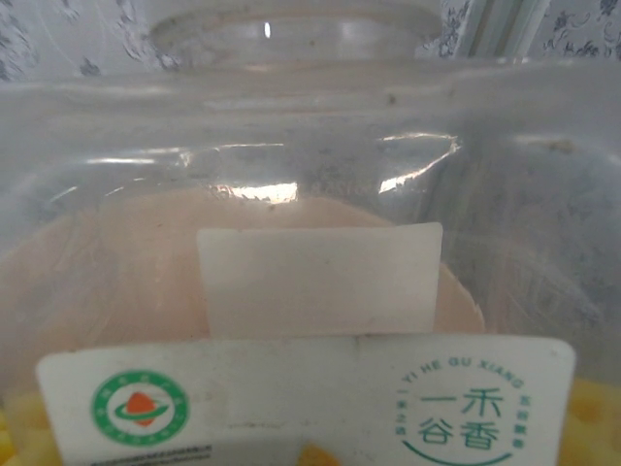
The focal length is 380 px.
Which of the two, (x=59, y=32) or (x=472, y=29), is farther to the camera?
(x=472, y=29)

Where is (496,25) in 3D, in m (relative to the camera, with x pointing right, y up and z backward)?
(0.150, 0.168, -0.304)

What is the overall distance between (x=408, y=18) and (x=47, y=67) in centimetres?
26.5

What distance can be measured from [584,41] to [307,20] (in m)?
0.194

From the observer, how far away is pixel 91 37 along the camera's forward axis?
0.802 feet

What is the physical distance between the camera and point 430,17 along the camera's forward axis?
30.4 centimetres

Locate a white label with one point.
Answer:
(291, 398)

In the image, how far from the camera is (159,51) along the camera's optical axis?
0.865ft

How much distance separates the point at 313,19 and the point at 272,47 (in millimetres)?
36

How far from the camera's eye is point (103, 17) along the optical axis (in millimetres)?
240

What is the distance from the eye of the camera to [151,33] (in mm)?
254

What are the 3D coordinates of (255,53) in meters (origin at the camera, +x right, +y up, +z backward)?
(-0.041, 0.130, -0.272)

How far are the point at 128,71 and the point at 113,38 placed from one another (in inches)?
0.91

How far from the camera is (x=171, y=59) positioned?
268mm

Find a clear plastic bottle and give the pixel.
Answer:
(310, 127)

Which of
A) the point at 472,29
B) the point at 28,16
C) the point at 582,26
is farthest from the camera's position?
the point at 472,29

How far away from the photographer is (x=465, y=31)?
32.3 centimetres

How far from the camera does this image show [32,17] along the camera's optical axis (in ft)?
0.750

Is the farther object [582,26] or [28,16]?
[582,26]
